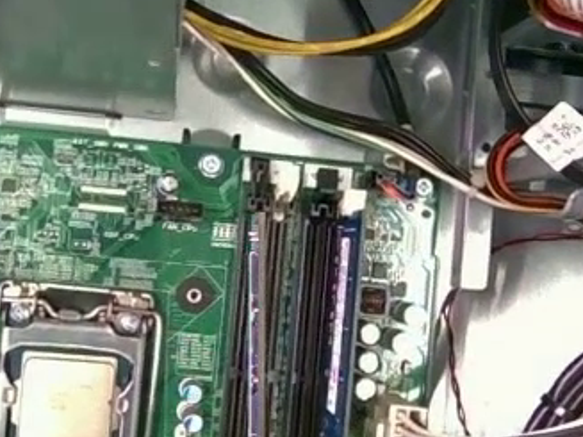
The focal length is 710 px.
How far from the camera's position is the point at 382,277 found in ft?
0.798

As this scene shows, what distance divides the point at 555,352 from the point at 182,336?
13.9 cm

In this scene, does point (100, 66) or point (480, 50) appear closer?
point (100, 66)

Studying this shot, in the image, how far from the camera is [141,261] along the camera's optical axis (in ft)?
0.756

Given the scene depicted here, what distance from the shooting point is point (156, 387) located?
0.740ft

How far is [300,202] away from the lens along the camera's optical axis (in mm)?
236

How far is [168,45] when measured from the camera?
15.1cm

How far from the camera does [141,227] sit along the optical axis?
0.758 feet

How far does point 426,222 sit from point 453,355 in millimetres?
47

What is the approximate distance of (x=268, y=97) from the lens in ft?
0.765

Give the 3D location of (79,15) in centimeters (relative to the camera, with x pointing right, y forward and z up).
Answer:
(-4.1, 13.4, 4.0)

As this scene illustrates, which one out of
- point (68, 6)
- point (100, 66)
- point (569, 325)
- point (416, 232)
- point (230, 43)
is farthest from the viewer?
point (569, 325)

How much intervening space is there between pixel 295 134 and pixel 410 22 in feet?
0.211

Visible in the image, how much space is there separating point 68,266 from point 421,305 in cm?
11.8

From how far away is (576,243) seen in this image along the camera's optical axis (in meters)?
0.274

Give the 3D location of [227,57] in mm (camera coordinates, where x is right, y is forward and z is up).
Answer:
(-21, 228, 52)

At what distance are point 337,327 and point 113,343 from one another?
0.235ft

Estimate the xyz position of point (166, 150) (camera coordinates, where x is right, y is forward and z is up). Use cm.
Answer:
(-4.2, 23.4, 2.3)

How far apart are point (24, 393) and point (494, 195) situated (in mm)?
164

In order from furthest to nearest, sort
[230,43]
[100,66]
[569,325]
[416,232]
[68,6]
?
[569,325], [416,232], [230,43], [100,66], [68,6]

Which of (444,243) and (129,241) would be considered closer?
(129,241)

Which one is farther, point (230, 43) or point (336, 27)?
point (336, 27)

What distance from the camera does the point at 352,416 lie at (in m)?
0.239
